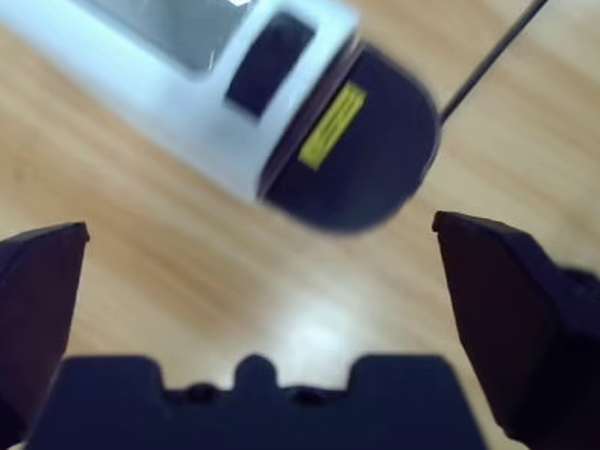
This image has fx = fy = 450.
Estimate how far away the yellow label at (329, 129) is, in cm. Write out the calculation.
Real span ≈ 4.9 cm
Edges: (306, 163), (359, 88)
Span in pixels = sqrt((359 - 306)^2 + (163 - 88)^2) = 92 px
Distance from the camera = focal length * real span / span in pixels = 450 * 4.9 / 92 = 24.0 cm
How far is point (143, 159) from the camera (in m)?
0.42
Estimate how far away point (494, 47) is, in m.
0.40
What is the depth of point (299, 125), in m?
0.23
